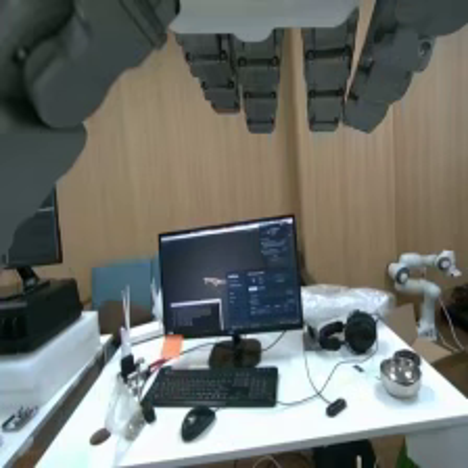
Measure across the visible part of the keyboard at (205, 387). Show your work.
Real size ≈ 43.8 cm
Edge pixels: (151, 387), (276, 387)
Size in the image = 276 - 151 = 125 px
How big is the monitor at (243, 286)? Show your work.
Real size ≈ 53.4 cm
Edge pixels: (163, 293), (299, 282)
Size in the image = √((299 - 163)² + (293 - 282)²) = 136 px
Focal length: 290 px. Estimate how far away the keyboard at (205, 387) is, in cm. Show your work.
Depth = focal length × real size / size in the image = 290 × 43.8 / 125 = 101.6 cm
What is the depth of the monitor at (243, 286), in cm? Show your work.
Depth = focal length × real size / size in the image = 290 × 53.4 / 136 = 113.9 cm
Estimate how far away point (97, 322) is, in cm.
135.9
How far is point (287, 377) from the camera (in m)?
0.99
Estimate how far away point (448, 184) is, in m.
2.82
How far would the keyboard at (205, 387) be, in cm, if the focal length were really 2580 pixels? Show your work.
Depth = focal length × real size / size in the image = 2580 × 43.8 / 125 = 904.0 cm
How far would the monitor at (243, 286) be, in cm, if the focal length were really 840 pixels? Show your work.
Depth = focal length × real size / size in the image = 840 × 53.4 / 136 = 329.8 cm
